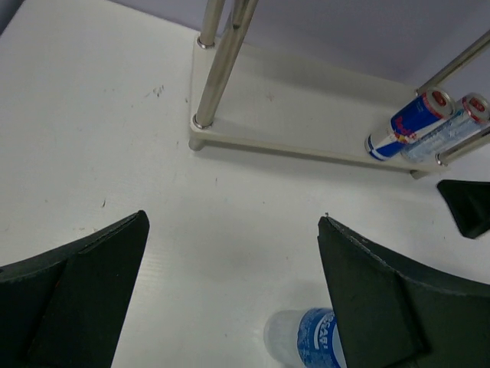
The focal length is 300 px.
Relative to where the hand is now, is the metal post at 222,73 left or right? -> left
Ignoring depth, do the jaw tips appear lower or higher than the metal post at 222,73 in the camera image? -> lower
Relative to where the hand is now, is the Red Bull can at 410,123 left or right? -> right
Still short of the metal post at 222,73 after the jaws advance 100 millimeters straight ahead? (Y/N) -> Y
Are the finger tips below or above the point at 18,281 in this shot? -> above
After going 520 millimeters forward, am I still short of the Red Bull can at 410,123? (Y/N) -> N
